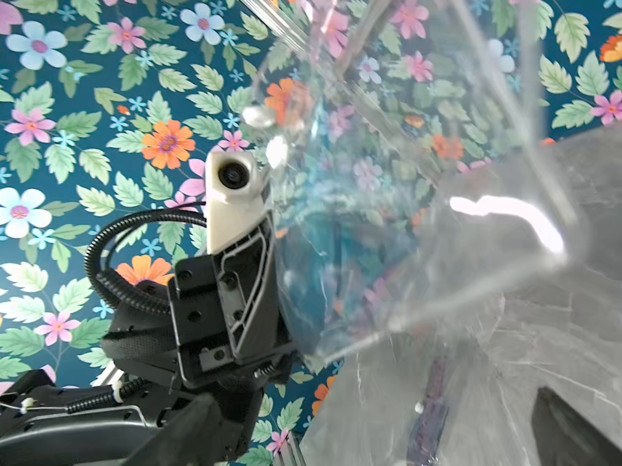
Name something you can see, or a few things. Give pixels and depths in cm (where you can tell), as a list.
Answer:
- bag (416, 197)
- purple ruler (431, 425): 42.7 cm

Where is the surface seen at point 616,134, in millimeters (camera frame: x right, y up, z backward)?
(461, 140, -407)

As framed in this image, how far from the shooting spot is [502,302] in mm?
431

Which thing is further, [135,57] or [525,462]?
[135,57]

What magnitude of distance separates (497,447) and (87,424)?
1.302ft

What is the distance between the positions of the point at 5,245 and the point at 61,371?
9.19 inches

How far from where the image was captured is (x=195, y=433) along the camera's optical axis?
10.0cm

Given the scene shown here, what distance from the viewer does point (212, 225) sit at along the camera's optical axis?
0.799 feet

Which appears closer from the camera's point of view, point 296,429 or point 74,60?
point 74,60

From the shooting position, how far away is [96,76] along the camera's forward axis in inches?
28.40

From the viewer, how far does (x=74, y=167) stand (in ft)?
2.325

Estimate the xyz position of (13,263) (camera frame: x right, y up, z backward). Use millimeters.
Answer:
(-520, -50, -682)

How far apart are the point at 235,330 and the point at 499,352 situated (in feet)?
1.220

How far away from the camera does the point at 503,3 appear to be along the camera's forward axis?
437mm

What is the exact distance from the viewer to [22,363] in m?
0.677

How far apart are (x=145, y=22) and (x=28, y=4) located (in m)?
0.183

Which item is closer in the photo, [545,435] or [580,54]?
[545,435]

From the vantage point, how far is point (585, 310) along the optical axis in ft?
1.042
